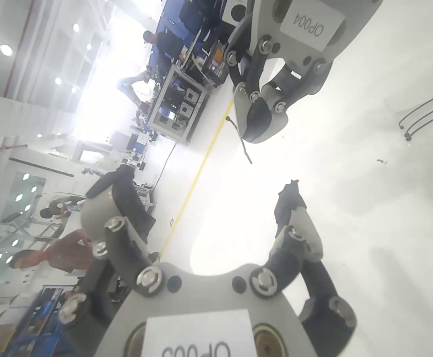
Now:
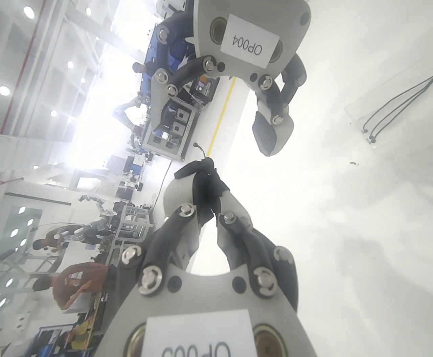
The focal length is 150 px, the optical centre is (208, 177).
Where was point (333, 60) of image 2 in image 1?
[376, 45]
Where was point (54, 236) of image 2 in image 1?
[58, 205]
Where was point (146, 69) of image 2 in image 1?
[157, 40]
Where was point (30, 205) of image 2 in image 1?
[34, 173]
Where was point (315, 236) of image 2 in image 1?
[326, 230]
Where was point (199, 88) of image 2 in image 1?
[212, 68]
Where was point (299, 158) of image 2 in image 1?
[319, 150]
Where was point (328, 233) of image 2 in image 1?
[341, 228]
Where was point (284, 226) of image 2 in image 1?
hidden
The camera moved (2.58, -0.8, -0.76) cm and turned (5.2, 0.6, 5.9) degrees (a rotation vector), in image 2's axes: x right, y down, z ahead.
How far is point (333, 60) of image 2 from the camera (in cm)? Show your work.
Same point in image 1: (376, 45)
Lens distortion: small
With the camera's turn undone = (376, 45) rotated by (-5.2, -0.6, -5.9) degrees = (348, 54)
Parallax in x = 348 - 333 = 15 px
Pixels from centre = 348 - 208 = 140 px
Depth = (focal length * move right - pixels from centre * move ahead) / parallax = (150 * 2.58 - 140 * (-0.76)) / 15 = (387 - (-106.4)) / 15 = 493.4 / 15 = 32.9 cm
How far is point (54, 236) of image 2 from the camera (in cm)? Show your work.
Same point in image 1: (58, 205)
Lens distortion: small
With the camera's turn undone = (58, 205) rotated by (-5.2, -0.6, -5.9) degrees = (55, 236)
Parallax in x = 55 - 54 = 1 px, too small to triangulate
Estimated depth: about 297.4 cm
